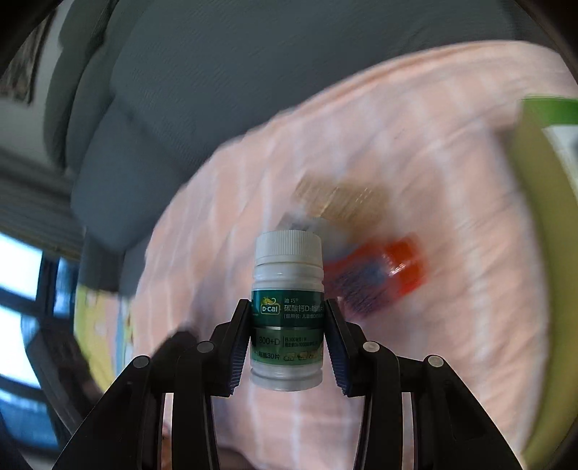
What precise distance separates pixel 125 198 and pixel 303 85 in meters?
0.531

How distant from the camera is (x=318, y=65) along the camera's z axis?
8.18 inches

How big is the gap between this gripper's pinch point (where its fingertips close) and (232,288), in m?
0.161

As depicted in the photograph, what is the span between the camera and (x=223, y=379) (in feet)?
0.221

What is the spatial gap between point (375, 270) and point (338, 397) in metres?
0.115

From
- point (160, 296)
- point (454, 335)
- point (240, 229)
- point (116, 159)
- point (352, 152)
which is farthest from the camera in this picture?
point (116, 159)

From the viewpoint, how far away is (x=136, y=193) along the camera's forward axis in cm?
46.9

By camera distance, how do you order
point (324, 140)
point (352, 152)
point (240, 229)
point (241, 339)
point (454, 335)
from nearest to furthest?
point (241, 339) < point (454, 335) < point (352, 152) < point (324, 140) < point (240, 229)

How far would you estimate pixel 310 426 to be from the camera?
0.159m

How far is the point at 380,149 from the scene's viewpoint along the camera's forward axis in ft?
0.645

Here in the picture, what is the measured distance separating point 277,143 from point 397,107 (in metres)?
0.178

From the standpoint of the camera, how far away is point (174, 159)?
395 mm

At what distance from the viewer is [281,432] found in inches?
6.77

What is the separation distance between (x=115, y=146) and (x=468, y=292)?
25.54 inches

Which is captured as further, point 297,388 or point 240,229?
point 240,229

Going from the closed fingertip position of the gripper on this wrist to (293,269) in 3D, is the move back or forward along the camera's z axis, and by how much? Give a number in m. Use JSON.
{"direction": "back", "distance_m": 0.026}

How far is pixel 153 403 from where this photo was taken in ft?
0.170

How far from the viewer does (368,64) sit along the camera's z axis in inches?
7.63

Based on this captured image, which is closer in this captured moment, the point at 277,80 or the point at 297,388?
the point at 297,388

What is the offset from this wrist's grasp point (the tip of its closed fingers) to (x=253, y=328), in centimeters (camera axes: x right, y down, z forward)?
(-1.8, 0.4, -2.4)

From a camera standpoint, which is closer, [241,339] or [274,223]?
[241,339]

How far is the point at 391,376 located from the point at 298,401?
15.8 centimetres

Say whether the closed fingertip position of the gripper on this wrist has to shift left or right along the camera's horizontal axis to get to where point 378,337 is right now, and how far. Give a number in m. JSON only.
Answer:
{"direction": "right", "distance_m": 0.071}

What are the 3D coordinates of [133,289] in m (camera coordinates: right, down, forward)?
(-0.493, 0.136, 0.581)

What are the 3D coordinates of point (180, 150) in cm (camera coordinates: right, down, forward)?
(-20.9, -18.8, 37.0)

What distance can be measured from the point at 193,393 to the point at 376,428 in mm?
53

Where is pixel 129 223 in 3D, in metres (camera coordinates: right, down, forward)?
(-0.492, -0.075, 0.565)
